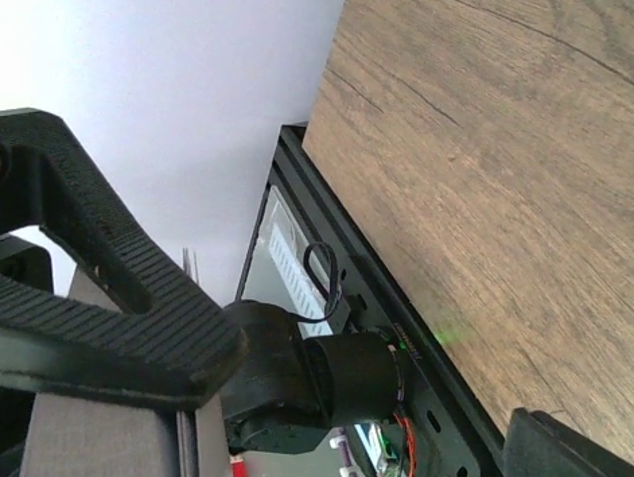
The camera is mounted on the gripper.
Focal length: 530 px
Point (365, 278) is at a depth of 409 millimetres.
As far as I can tell, point (413, 344) is 360 millimetres from the camera.
The camera sees point (111, 53) at a depth of 472 millimetres.
The segment joining point (101, 158) and point (517, 179) has a length of 412 millimetres.
Point (517, 179) is at a depth of 286 millimetres.
